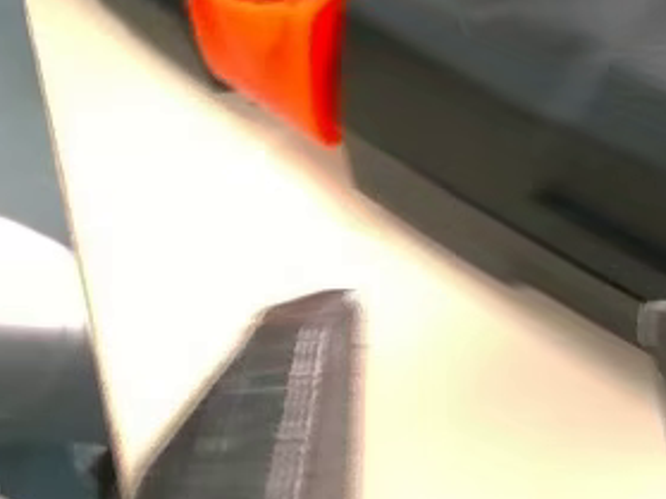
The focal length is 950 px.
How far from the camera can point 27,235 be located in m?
0.452

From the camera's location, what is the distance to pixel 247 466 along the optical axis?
0.070m

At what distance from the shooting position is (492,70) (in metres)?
0.135

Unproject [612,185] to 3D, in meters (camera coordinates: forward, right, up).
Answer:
(0.131, 0.039, 0.009)

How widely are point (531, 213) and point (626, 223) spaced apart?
0.058 ft

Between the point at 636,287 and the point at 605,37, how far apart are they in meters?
0.039

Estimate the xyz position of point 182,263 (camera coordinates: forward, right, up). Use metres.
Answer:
(0.195, -0.029, -0.003)

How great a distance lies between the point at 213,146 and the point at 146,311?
41 mm

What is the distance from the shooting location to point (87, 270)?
19.5cm

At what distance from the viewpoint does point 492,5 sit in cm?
13.8

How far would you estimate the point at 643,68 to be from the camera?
129 millimetres

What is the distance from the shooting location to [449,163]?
0.506ft

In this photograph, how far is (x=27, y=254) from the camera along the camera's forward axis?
0.441m

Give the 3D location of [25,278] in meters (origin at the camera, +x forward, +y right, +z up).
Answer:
(0.434, -0.134, -0.013)

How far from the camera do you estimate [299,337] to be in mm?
85

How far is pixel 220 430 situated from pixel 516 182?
0.274ft

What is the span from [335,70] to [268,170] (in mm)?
48
